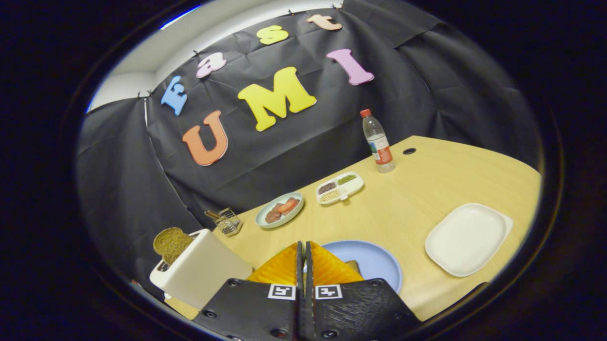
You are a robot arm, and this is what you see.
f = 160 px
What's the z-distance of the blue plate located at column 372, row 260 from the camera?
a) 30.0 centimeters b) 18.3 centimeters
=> b
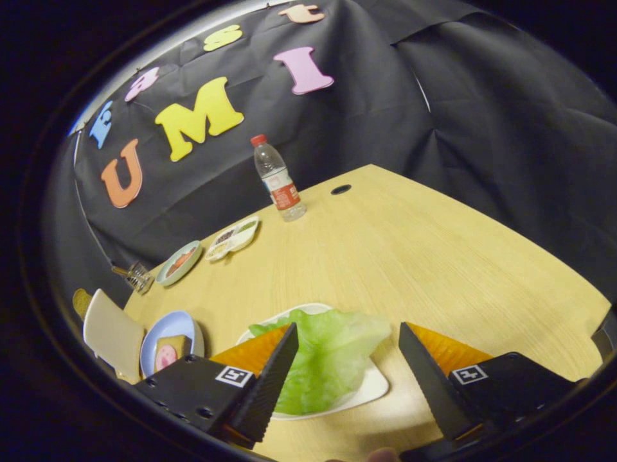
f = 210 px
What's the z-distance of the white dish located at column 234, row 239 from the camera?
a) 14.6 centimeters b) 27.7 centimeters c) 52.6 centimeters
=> c
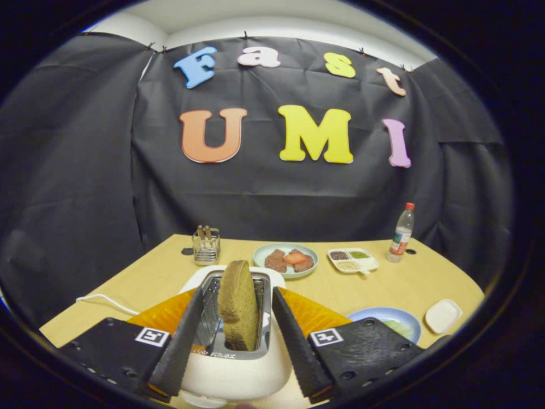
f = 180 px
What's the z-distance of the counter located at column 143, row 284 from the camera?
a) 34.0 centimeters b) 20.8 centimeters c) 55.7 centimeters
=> a
